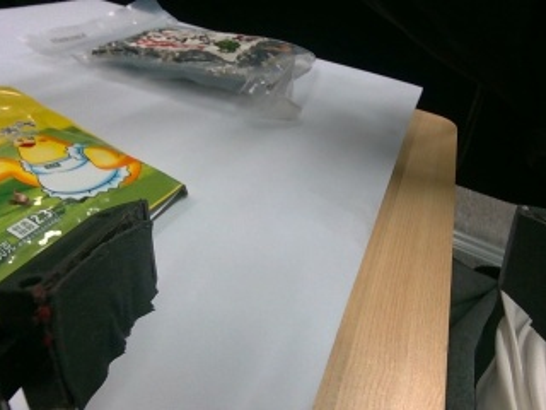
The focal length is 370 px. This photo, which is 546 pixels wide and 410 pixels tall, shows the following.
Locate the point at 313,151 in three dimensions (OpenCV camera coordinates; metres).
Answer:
(0.033, -0.043, 0.296)

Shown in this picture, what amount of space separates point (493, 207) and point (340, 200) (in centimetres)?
138.2

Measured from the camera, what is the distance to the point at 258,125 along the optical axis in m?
0.32

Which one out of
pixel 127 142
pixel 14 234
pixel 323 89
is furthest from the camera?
pixel 323 89

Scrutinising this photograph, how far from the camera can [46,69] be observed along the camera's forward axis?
0.35m

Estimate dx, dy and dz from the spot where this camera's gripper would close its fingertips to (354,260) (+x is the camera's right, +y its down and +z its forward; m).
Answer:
(0.030, 0.024, 0.096)

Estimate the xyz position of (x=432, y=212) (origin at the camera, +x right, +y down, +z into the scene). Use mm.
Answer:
(129, 6, 291)

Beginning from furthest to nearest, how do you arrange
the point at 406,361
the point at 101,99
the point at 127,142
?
the point at 101,99 → the point at 127,142 → the point at 406,361

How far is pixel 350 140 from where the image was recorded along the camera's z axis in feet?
1.05

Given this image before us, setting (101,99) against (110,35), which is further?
(110,35)

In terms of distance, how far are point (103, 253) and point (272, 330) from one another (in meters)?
0.11

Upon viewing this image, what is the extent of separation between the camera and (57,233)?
0.554 feet

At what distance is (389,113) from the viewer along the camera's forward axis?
37.7 cm

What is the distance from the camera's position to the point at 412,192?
310 millimetres

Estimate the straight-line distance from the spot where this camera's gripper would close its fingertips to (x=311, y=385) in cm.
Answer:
7.7

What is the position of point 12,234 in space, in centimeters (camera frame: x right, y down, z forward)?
(-11.0, 1.3, 16.3)

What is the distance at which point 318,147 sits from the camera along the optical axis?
0.30 meters

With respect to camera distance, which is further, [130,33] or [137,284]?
[130,33]

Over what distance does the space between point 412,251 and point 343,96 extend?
0.689 ft

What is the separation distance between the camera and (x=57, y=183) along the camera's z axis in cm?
19.2

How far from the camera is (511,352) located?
20.9cm

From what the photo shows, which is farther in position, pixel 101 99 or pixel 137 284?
pixel 101 99

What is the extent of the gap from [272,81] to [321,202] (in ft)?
0.43

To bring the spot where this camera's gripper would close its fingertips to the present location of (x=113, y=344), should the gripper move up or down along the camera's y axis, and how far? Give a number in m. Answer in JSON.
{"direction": "down", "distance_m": 0.020}

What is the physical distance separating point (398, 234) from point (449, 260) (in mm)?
38

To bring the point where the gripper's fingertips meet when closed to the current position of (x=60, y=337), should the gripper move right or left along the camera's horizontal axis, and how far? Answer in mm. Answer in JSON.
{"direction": "left", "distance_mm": 49}

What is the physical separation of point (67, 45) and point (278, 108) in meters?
0.23
